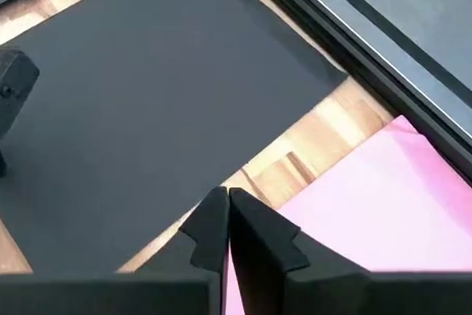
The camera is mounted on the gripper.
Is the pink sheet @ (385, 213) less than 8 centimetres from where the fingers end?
no
